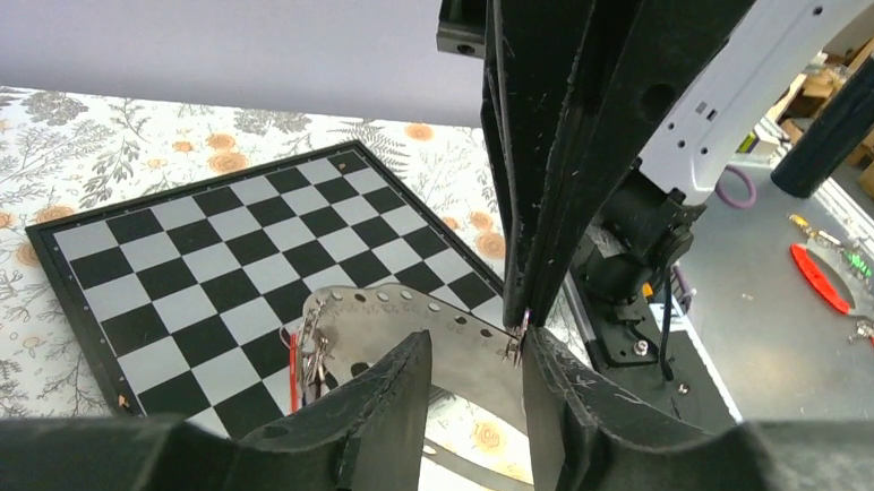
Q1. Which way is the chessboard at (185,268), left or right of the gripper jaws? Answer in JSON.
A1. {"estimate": "left"}

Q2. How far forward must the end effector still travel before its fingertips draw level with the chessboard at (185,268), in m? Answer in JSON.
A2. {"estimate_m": 0.18}

